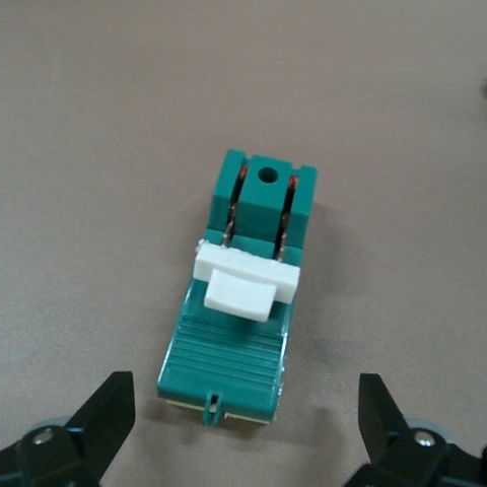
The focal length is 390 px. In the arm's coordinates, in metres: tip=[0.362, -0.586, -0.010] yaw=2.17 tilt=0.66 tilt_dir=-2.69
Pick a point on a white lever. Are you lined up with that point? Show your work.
White lever: at (242, 283)
Spot straight below the gripper: (246, 396)
Gap right in the image ≈ -0.004 m
Gap up in the image ≈ 0.028 m
Image right, in the arm's axes = (cos(yaw), sin(yaw)) = (cos(2.17), sin(2.17)) = (-0.564, 0.826)
Image up, in the arm's axes = (-sin(yaw), cos(yaw)) = (-0.826, -0.564)
Move = gap right × image right + gap up × image up = -0.004 × (-0.564, 0.826) + 0.028 × (-0.826, -0.564) = (-0.021, -0.019) m
Target = tip + move = (0.362, -0.586) + (-0.021, -0.019) = (0.341, -0.605) m
Length of the move = √((-0.021)² + (-0.019)²) = 0.028 m
Lined up (within 0.02 m)? 0.028 ≥ 0.02, so no
